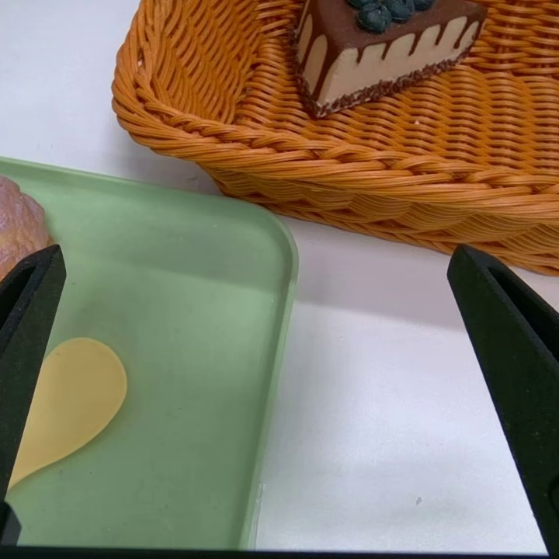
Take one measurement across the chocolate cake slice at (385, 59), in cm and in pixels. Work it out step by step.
True size: about 9.4 cm
Edges: (296, 59), (461, 59)
Size in pixels = 461 - 296 = 165 px
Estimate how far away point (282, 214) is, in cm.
26.7
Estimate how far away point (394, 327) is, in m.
0.242
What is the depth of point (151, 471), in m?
0.211
